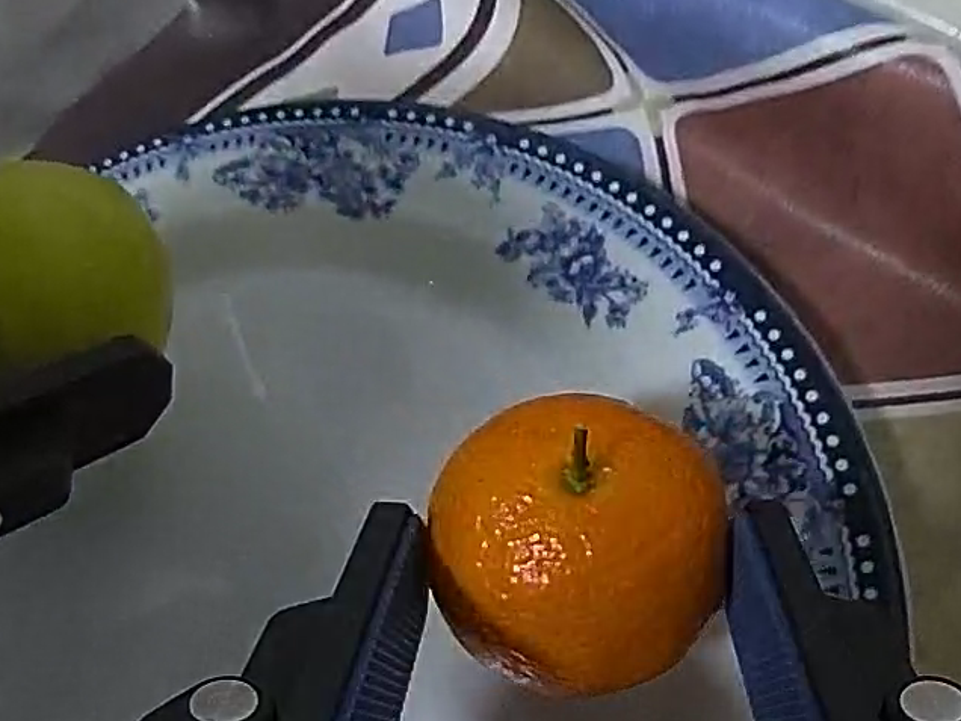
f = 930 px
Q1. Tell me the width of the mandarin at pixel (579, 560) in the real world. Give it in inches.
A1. Looks like 1.4 inches.

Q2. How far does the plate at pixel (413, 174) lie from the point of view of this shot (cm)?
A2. Estimated at 18.8 centimetres.

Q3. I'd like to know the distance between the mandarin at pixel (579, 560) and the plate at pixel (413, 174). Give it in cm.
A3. Best guess: 10.7 centimetres.

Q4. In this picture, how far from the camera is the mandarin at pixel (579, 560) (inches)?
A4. Roughly 4.0 inches.

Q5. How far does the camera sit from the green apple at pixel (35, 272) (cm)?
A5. Roughly 12.8 centimetres from the viewpoint.

